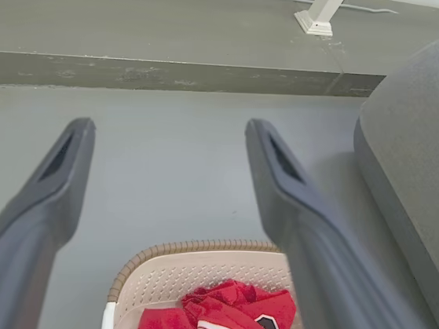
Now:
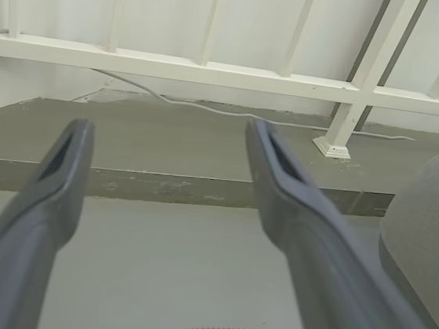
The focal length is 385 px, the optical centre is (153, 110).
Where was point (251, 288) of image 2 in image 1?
[222, 179]
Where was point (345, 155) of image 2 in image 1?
[327, 32]
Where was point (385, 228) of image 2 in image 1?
[365, 114]
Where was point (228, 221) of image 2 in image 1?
[199, 108]
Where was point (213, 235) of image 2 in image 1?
[183, 125]
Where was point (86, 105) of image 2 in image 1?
out of view
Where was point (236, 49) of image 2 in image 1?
out of view
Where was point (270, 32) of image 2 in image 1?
out of view
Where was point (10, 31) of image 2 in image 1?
out of view
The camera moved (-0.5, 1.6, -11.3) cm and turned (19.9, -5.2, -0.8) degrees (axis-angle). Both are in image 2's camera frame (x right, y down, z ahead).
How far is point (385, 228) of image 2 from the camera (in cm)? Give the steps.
Match in image 1: (365, 114)
Lens distortion: too large to triangulate
Depth ≈ 67.9 cm
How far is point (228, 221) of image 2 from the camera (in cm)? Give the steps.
Match in image 1: (199, 108)
Lens distortion: small
Without the rotation = (199, 108) rotated by (-19.9, 5.2, 0.8) degrees = (238, 249)
Disparity in y = 249 - 221 = 28 px
Pixels from centre = 249 - 110 = 139 px
Depth = (focal length × move down - pixels from centre × move ahead) / disparity = (385 × 1.6 - 139 × (-11.3)) / 28 = (616 - (-1570.7)) / 28 = 2186.7 / 28 = 78.1 cm
